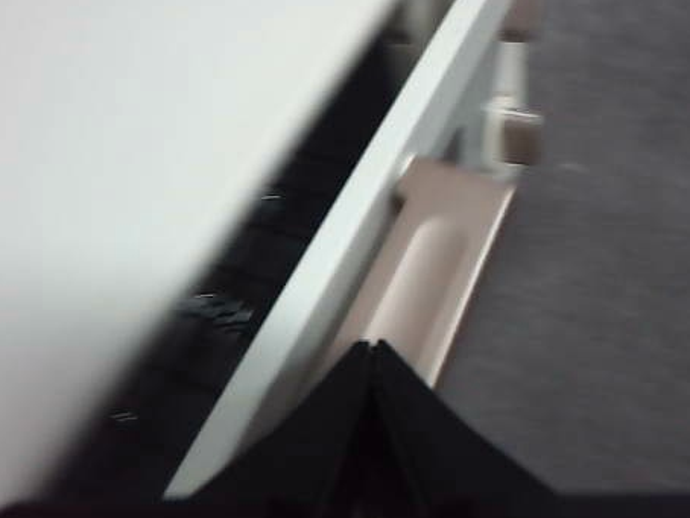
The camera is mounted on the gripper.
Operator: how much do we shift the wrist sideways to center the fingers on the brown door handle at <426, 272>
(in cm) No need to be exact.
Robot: Laterally, the brown door handle at <426, 272> lies away from the gripper tips by 1 cm right.
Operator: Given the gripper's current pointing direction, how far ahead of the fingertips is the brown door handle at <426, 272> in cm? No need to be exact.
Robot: In the gripper's forward direction, the gap from the tips to the brown door handle at <426, 272> measures 3 cm.
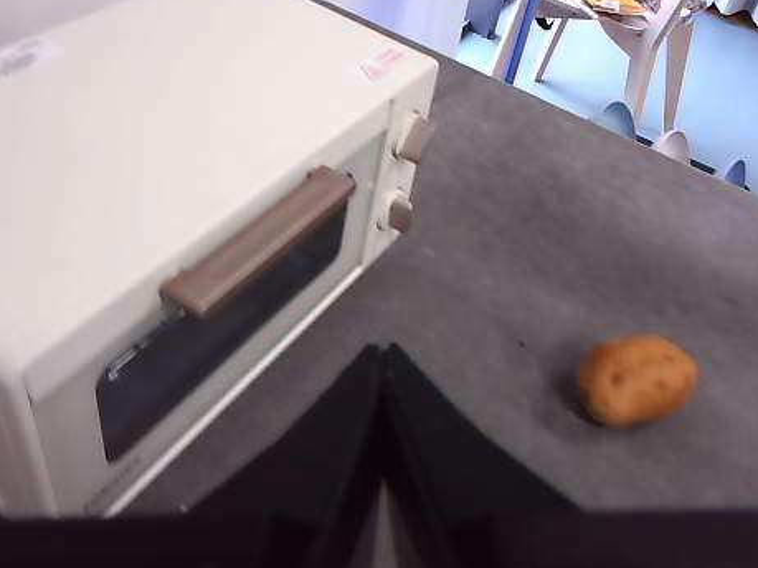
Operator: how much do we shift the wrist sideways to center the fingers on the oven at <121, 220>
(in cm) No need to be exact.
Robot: Laterally, the oven at <121, 220> lies away from the gripper tips by 13 cm left.
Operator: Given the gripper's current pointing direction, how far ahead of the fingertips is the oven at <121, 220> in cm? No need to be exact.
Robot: In the gripper's forward direction, the gap from the tips to the oven at <121, 220> measures 25 cm.
